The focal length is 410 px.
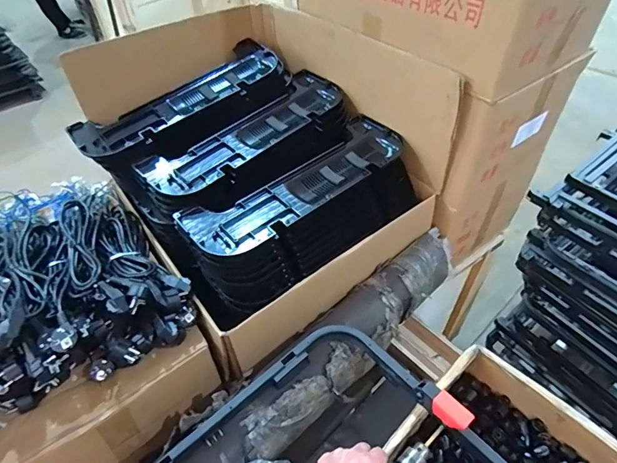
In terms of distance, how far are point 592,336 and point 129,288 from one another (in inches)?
49.77

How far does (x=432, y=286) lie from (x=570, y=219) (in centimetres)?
53.9

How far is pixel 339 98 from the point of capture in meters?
0.919

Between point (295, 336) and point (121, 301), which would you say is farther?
point (295, 336)

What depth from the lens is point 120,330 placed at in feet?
2.161

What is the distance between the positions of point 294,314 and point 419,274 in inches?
11.16

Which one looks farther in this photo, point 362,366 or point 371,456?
point 362,366

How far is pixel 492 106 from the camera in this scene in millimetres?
698

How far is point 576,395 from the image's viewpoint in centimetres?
135.3

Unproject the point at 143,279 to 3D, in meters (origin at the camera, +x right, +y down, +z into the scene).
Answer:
(-0.275, 0.081, 0.677)

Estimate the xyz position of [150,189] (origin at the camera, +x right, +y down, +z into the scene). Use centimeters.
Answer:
(-30.9, -8.2, 79.5)

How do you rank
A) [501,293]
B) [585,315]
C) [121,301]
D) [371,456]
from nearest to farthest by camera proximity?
[371,456], [121,301], [585,315], [501,293]

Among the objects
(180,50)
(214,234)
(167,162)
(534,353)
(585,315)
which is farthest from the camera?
(534,353)

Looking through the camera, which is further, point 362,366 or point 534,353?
point 534,353

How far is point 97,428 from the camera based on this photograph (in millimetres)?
605

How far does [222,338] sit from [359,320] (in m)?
0.266

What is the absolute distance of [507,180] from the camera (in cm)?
93.6

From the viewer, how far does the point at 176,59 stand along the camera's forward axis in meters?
0.942

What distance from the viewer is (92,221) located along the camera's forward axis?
79.3 centimetres

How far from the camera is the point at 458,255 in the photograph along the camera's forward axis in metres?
1.063

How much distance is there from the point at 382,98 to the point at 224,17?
1.370 feet

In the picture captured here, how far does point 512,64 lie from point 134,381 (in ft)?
2.573

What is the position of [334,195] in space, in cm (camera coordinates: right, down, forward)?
(4.8, -6.8, 76.5)
